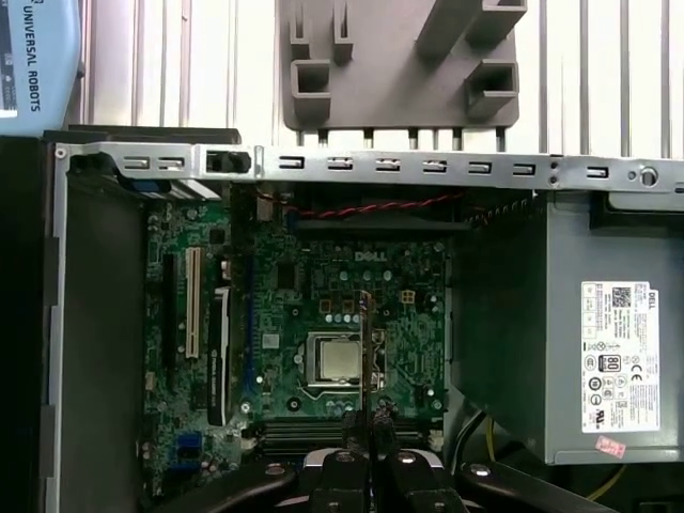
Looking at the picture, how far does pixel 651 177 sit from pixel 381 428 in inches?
7.23

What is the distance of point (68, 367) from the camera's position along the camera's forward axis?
0.201 m

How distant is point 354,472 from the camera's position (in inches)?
4.14

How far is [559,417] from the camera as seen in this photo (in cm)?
21.5

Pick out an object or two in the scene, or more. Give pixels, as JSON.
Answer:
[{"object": "ram", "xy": [368, 342]}]

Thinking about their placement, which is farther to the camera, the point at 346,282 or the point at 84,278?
the point at 346,282

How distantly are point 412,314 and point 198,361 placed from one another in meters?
0.178

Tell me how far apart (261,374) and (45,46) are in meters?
0.299

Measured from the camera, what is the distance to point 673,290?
0.721 ft

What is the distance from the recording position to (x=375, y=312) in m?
0.352

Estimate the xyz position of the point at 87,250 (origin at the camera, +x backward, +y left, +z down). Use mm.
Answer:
(-252, 152, -7)

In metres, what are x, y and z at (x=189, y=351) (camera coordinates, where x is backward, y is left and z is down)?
(-0.325, 0.116, 0.068)

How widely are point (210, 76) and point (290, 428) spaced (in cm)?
30.2

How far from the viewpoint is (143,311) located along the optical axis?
0.339 metres

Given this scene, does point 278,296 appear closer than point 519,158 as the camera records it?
No

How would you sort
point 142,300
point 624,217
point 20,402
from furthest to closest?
point 142,300
point 624,217
point 20,402

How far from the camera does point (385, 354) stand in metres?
0.350

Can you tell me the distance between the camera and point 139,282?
1.093ft
